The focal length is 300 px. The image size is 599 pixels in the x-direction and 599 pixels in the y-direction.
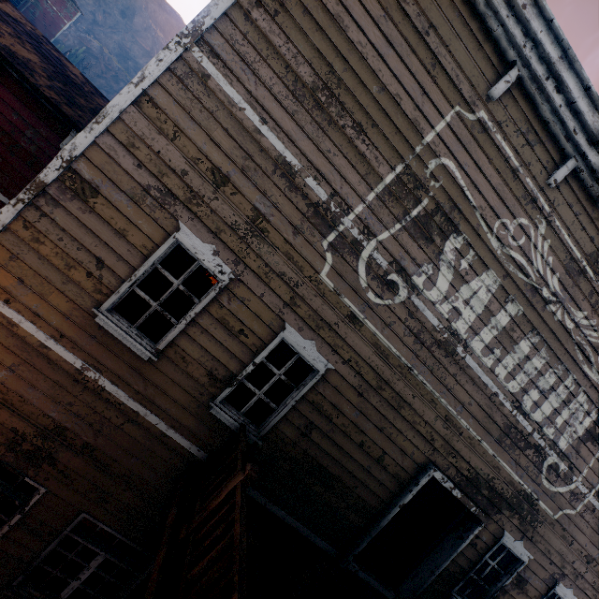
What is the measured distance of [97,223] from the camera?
384 centimetres

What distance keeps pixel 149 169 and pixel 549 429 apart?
8013 mm

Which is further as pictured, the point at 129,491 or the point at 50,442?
the point at 129,491

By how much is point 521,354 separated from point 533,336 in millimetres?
374

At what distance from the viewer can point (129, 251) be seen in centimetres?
396

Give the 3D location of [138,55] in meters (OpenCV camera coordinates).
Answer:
(-32.54, -49.43, 60.72)

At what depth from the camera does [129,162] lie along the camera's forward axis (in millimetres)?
3805

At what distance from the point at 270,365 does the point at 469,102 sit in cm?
493

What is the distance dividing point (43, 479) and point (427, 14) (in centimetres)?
840

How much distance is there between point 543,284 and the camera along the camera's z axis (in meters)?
5.15

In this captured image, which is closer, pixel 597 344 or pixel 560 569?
pixel 597 344

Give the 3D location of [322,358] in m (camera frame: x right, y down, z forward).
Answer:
(0.35, 0.91, 4.61)

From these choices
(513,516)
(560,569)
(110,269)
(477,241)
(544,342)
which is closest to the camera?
(110,269)

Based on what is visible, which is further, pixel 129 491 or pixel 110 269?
pixel 129 491

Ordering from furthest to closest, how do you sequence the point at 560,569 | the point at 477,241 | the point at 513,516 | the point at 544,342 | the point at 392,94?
the point at 560,569 → the point at 513,516 → the point at 544,342 → the point at 477,241 → the point at 392,94

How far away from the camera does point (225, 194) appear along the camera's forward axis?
4062 mm

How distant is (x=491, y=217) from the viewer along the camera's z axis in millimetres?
4793

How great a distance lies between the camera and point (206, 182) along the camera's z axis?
398cm

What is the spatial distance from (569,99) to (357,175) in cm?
339

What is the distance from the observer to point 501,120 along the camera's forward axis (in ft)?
15.0

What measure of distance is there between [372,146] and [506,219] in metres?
2.53

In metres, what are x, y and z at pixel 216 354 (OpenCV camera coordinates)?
(-1.20, 0.79, 4.34)

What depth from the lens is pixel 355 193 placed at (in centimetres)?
437
